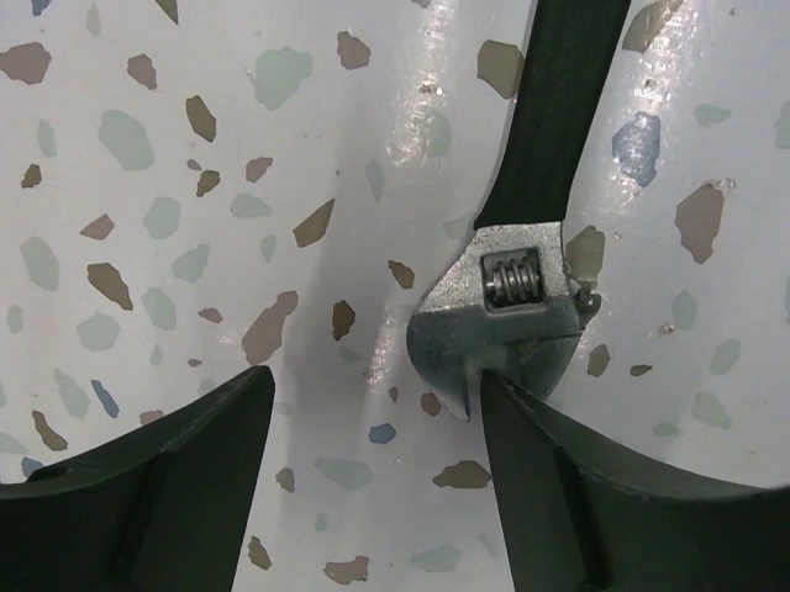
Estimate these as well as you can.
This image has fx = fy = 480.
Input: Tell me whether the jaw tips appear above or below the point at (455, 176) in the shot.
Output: The jaw tips appear below the point at (455, 176) in the shot.
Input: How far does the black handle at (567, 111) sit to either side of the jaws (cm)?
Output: My estimate is 5.1 cm right.
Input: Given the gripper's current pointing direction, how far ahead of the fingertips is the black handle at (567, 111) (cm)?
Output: The black handle at (567, 111): 3.9 cm.
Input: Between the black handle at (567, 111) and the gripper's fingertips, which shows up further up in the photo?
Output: The black handle at (567, 111) is further up in the photo.
